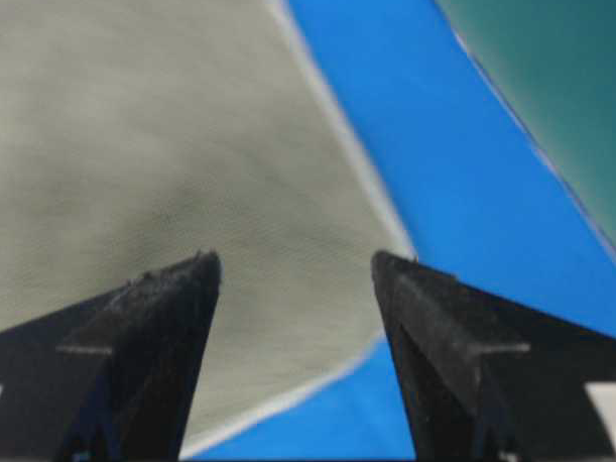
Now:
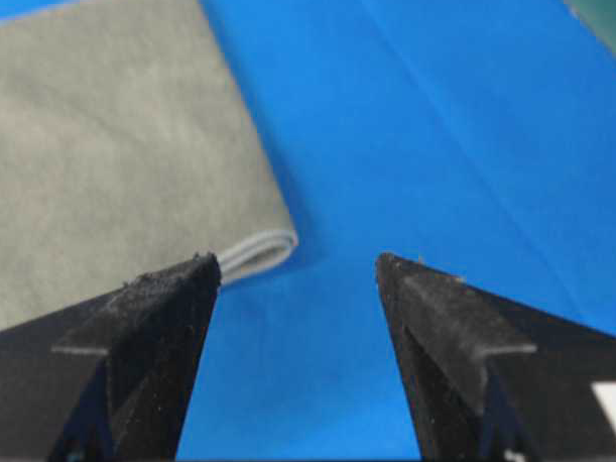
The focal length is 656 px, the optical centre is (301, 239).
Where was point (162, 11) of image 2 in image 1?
out of view
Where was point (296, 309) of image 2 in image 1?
out of view
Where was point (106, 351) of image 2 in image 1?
on the gripper
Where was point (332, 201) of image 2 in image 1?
hidden
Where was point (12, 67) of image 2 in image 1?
out of view
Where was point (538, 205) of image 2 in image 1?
hidden
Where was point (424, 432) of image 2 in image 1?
on the gripper
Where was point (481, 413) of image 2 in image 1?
on the gripper
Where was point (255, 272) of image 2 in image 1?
out of view
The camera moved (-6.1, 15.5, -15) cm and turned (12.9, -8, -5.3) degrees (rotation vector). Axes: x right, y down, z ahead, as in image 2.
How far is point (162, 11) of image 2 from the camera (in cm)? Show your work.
In image 1: out of view, so can't triangulate
Depth by eye ≈ 44.8 cm
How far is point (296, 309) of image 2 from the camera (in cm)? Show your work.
In image 1: out of view, so can't triangulate
Depth by eye ≈ 36.4 cm
